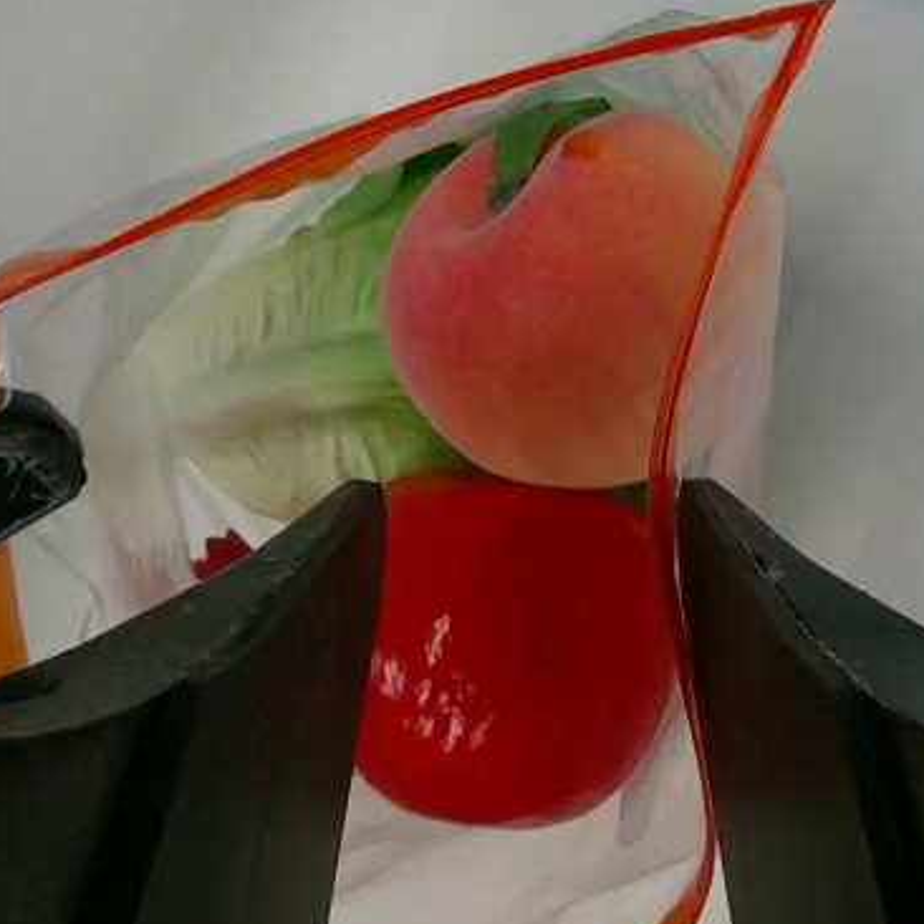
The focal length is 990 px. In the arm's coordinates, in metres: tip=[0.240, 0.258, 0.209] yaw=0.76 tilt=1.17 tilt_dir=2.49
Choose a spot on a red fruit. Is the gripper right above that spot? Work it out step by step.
Red fruit: pixel (503, 685)
Going straight down, the gripper lands at: (613, 531)
Gap right in the picture ≈ -0.018 m
Gap up in the picture ≈ -0.028 m
Picture right, in the arm's axes = (cos(yaw), sin(yaw)) = (cos(0.76), sin(0.76)) = (0.725, 0.689)
Picture up, in the arm's axes = (-sin(yaw), cos(yaw)) = (-0.689, 0.725)
Move = gap right · picture right + gap up · picture up = -0.018 · (0.725, 0.689) + (-0.028) · (-0.689, 0.725) = (0.006, -0.033) m
Target = tip + move = (0.240, 0.258) + (0.006, -0.033) = (0.246, 0.225) m
Length of the move = √(0.006² + (-0.033)²) = 0.034 m
Lined up (within 0.02 m)? 0.034 ≥ 0.02, so no
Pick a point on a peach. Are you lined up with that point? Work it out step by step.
Peach: pixel (554, 319)
Going straight down, the gripper lands at: (613, 531)
Gap right in the picture ≈ -0.002 m
Gap up in the picture ≈ 0.034 m
Picture right, in the arm's axes = (cos(yaw), sin(yaw)) = (cos(0.76), sin(0.76)) = (0.725, 0.689)
Picture up, in the arm's axes = (-sin(yaw), cos(yaw)) = (-0.689, 0.725)
Move = gap right · picture right + gap up · picture up = -0.002 · (0.725, 0.689) + 0.034 · (-0.689, 0.725) = (-0.025, 0.023) m
Target = tip + move = (0.240, 0.258) + (-0.025, 0.023) = (0.215, 0.281) m
Length of the move = √((-0.025)² + 0.023²) = 0.034 m
Lined up (within 0.02 m)? 0.034 ≥ 0.02, so no
